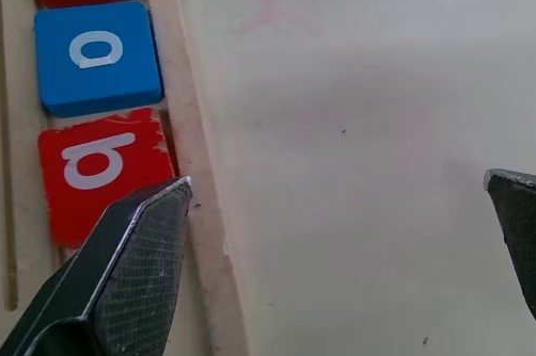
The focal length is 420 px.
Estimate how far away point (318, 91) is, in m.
0.14
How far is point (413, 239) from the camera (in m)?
0.12
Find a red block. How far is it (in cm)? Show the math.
Position in the image: (98, 161)
Edges: (46, 193), (171, 164)
Span in the image = sqrt((171 - 46)**2 + (193 - 164)**2) = 128 px
True span ~ 3.0 cm
Depth = focal length * true span / span in the image = 420 * 3.0 / 128 = 9.8 cm
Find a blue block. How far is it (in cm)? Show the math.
Position in the image: (96, 58)
Edges: (37, 66), (155, 51)
Span in the image = sqrt((155 - 37)**2 + (66 - 51)**2) = 119 px
True span ~ 3.1 cm
Depth = focal length * true span / span in the image = 420 * 3.1 / 119 = 10.9 cm
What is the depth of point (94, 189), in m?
0.10
